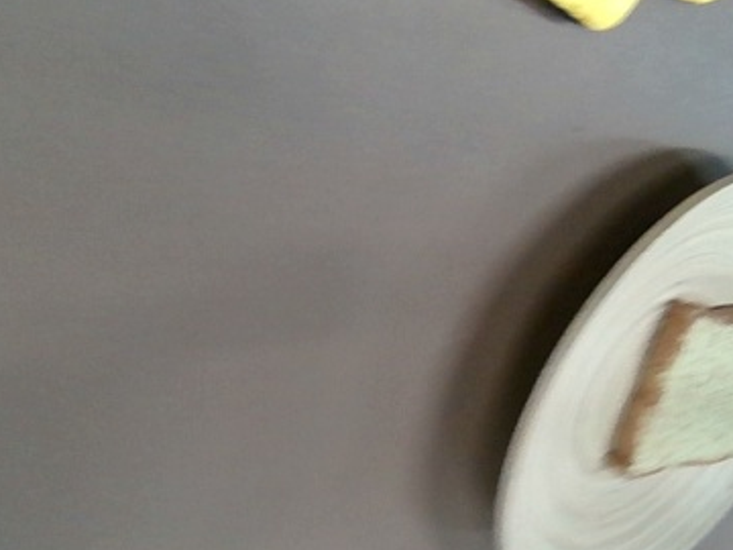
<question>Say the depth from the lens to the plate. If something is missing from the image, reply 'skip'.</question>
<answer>47.9 centimetres</answer>
